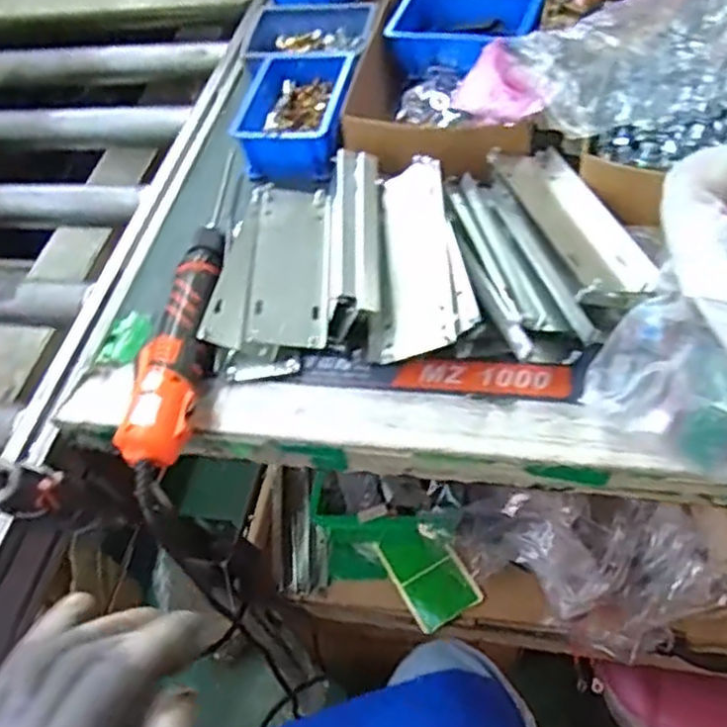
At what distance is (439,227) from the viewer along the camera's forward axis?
0.578 metres

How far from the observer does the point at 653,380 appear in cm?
47.6

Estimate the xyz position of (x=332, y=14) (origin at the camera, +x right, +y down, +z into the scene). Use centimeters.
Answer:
(-3.5, -39.8, 82.4)

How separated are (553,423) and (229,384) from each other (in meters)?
0.251

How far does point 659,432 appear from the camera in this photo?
0.475 metres

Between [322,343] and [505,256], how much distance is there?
0.540 ft

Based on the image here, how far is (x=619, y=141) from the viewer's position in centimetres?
60.9

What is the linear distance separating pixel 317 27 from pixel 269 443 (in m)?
0.524

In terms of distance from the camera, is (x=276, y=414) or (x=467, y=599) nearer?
(x=276, y=414)

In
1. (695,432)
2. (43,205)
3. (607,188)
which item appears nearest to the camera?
(695,432)

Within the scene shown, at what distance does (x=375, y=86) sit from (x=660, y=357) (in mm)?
434

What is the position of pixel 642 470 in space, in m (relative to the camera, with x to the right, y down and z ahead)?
(0.191, 0.073, 0.488)

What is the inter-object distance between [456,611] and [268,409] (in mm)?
410

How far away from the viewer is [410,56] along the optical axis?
0.746 metres

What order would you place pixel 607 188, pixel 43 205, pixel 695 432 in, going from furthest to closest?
pixel 43 205 > pixel 607 188 > pixel 695 432

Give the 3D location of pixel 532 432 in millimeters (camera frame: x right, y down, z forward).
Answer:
(123, 50, 520)

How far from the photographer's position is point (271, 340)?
0.571 m

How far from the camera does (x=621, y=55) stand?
2.109 ft

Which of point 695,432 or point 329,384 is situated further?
point 329,384

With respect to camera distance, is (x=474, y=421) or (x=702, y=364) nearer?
(x=702, y=364)

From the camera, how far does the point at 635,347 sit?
0.510 m

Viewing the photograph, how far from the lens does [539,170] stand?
62.9 centimetres

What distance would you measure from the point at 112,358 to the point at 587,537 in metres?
0.515
